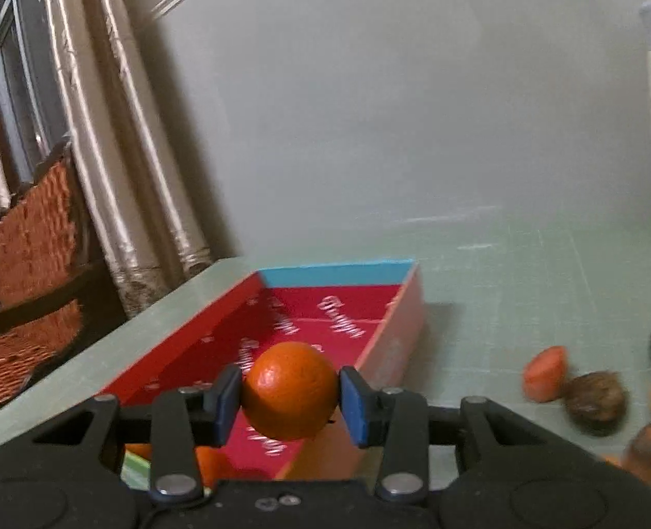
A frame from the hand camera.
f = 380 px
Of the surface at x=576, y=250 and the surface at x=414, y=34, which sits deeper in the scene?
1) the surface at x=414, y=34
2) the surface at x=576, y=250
1)
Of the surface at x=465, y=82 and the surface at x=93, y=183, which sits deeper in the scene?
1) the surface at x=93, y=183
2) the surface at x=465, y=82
1)
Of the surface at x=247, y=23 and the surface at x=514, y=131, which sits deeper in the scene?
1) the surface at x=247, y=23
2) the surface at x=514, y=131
1)
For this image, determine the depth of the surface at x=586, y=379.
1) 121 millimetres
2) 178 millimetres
2)
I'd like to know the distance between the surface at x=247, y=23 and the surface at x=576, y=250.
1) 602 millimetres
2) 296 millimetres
1)
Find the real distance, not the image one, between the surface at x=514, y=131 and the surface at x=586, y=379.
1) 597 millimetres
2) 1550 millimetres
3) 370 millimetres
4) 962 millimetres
3)
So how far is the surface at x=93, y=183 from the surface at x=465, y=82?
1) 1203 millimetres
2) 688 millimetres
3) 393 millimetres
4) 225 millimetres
2)
